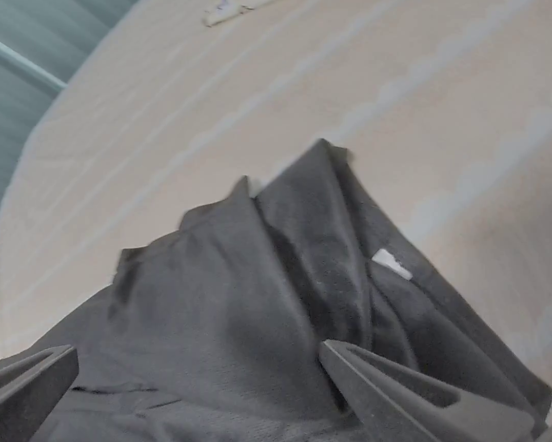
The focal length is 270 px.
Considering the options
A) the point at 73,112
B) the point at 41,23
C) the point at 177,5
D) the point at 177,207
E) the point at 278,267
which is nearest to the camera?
the point at 278,267

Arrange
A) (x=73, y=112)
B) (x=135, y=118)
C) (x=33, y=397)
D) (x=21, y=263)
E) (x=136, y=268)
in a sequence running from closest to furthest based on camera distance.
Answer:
(x=33, y=397), (x=136, y=268), (x=135, y=118), (x=21, y=263), (x=73, y=112)

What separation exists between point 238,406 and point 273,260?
0.238 feet

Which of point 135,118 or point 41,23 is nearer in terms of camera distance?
point 135,118

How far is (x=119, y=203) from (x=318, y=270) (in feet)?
0.775

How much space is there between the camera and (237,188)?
180mm

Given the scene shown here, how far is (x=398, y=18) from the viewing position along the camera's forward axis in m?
0.182

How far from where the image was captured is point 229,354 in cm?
12.1

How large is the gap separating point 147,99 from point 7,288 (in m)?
0.518

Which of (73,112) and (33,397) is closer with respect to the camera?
(33,397)

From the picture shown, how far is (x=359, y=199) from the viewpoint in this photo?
15.1cm

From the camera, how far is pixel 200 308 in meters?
0.150

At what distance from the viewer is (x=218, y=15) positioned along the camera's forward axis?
0.295 m

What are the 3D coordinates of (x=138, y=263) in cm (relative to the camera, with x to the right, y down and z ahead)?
(-10.7, 3.5, 19.0)

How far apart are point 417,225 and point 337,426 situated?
100 mm

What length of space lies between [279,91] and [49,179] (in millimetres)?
562

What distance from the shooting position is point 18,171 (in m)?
0.791

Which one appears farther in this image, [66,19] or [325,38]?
[66,19]

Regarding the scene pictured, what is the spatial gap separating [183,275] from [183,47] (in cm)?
34.4

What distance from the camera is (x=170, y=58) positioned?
343 mm

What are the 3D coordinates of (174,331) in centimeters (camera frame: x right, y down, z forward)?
(-6.0, 7.0, 15.0)

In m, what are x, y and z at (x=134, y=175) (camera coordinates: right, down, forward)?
(-0.157, -0.052, 0.268)

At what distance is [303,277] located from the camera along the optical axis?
0.442 ft
